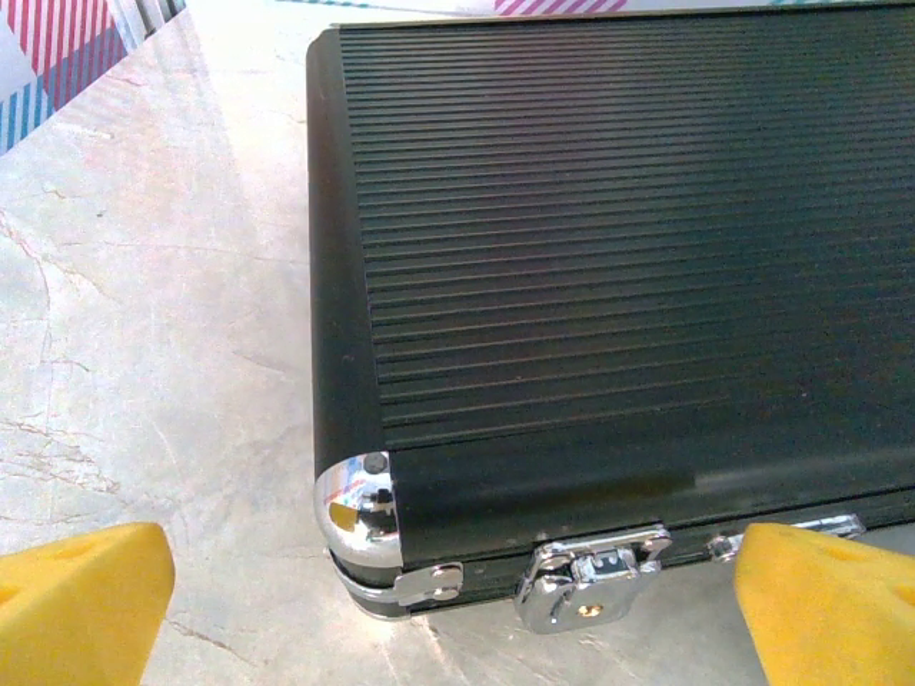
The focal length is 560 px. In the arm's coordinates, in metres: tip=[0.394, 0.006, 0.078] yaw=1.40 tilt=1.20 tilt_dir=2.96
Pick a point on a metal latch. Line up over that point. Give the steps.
Metal latch: pixel (582, 582)
Spot straight below the gripper: (453, 563)
Error right in the image ≈ 0.025 m
Error up in the image ≈ 0.001 m
Image right, in the arm's axes = (cos(yaw), sin(yaw)) = (cos(1.40), sin(1.40)) = (0.170, 0.985)
Image up, in the arm's axes = (-sin(yaw), cos(yaw)) = (-0.985, 0.170)
Move = error right × image right + error up × image up = 0.025 × (0.170, 0.985) + 0.001 × (-0.985, 0.170) = (0.003, 0.025) m
New position = tip + move = (0.394, 0.006) + (0.003, 0.025) = (0.397, 0.031) m
Distance to move = √(0.003² + 0.025²) = 0.025 m
Lined up before moving (within 0.02 m)? 0.025 ≥ 0.02, so no
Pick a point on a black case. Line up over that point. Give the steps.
Black case: pixel (615, 243)
Spot straight below the gripper: (453, 563)
Error right in the image ≈ 0.039 m
Error up in the image ≈ 0.071 m
Image right, in the arm's axes = (cos(yaw), sin(yaw)) = (cos(1.40), sin(1.40)) = (0.170, 0.985)
Image up, in the arm's axes = (-sin(yaw), cos(yaw)) = (-0.985, 0.170)
Move = error right × image right + error up × image up = 0.039 × (0.170, 0.985) + 0.071 × (-0.985, 0.170) = (-0.063, 0.050) m
New position = tip + move = (0.394, 0.006) + (-0.063, 0.050) = (0.331, 0.056) m
Distance to move = √((-0.063)² + 0.050²) = 0.080 m
Lined up before moving (within 0.02 m)? 0.080 ≥ 0.02, so no
